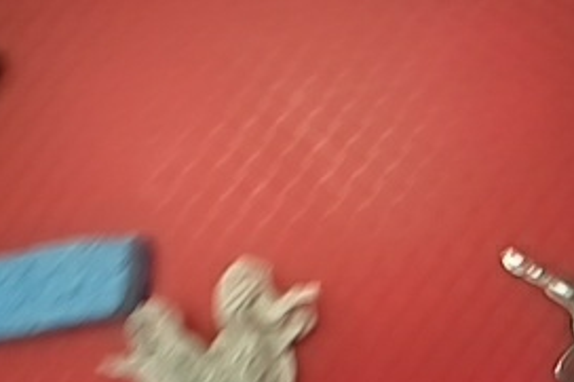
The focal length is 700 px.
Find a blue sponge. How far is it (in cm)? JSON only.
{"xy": [62, 285], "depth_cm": 23.1}
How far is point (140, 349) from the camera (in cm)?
22.6
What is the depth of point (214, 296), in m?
0.246
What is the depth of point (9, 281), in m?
0.233
